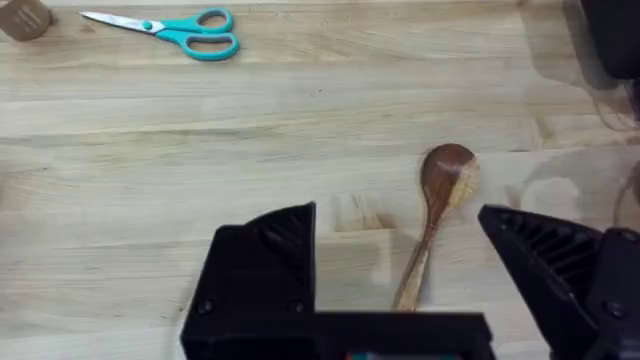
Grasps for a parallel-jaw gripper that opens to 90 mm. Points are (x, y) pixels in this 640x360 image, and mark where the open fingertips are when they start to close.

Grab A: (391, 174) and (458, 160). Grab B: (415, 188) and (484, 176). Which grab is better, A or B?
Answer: B

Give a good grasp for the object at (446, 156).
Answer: [[416, 185], [482, 171]]

